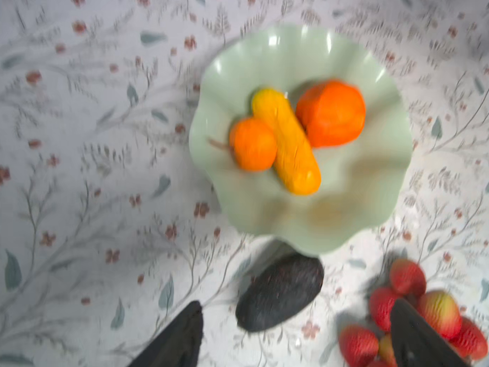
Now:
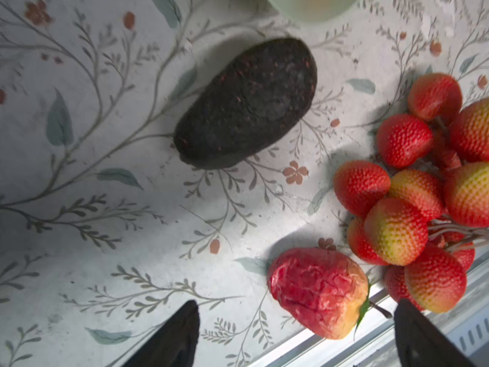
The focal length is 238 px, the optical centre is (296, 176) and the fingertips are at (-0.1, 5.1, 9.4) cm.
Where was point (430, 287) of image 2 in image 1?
out of view
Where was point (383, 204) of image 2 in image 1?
out of view
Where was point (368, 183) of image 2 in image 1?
[361, 347]
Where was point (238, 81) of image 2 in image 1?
[278, 283]
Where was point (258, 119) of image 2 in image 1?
[287, 305]
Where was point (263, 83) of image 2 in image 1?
[292, 285]
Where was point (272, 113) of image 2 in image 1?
[296, 302]
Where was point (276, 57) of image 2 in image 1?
[300, 269]
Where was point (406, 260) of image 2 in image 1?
out of view
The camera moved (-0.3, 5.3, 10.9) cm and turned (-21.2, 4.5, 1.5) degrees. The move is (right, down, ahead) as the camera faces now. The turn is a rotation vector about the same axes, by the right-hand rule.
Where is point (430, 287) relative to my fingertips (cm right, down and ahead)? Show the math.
Same point in image 1: out of view, so can't triangulate
Estimated depth: about 14.7 cm
Right of the camera: about 8.3 cm
Down from the camera: about 6.4 cm
From the fingertips = (right, down, depth) - fingertips = (8.3, 6.4, 14.7) - (-0.1, 5.1, 9.4) = (8.4, 1.3, 5.3) cm
Between the fingers? no
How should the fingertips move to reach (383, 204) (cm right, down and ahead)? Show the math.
Same point in image 1: out of view, so can't triangulate
Estimated depth: about 14.8 cm
Right of the camera = (x - centre x) * depth / focal length = (383 - 296) * 14.8 / 238 = 5.4 cm
Down from the camera = (y - centre y) * depth / focal length = (204 - 176) * 14.8 / 238 = 1.7 cm
From the fingertips = (right, down, depth) - fingertips = (5.4, 1.7, 14.8) - (-0.1, 5.1, 9.4) = (5.5, -3.4, 5.4) cm
Between the fingers? no
